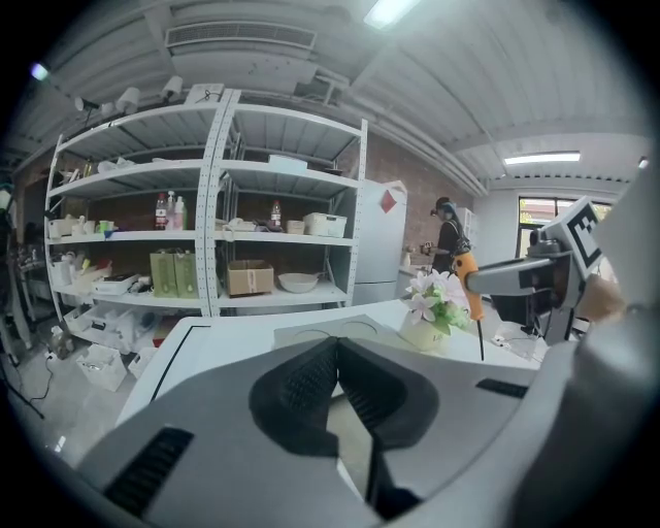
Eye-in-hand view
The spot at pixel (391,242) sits 1.33 m from the camera.
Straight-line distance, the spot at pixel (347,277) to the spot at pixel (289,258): 0.71 m.
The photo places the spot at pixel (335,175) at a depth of 0.96 m.
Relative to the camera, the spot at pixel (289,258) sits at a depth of 1.59 m.
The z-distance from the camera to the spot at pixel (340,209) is 1.36 m.
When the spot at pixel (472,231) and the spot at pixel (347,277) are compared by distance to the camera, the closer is the spot at pixel (347,277).
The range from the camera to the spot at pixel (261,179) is 0.99 m.
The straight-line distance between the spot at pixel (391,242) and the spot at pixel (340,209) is 0.54 m.
